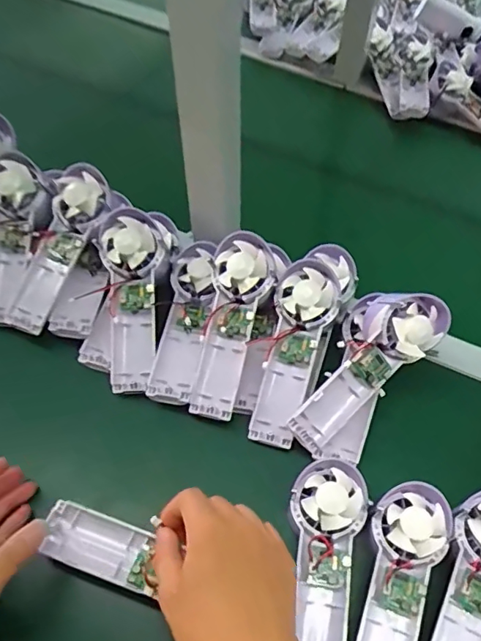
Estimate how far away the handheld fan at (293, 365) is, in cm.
48.1
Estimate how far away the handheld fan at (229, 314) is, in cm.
48.8
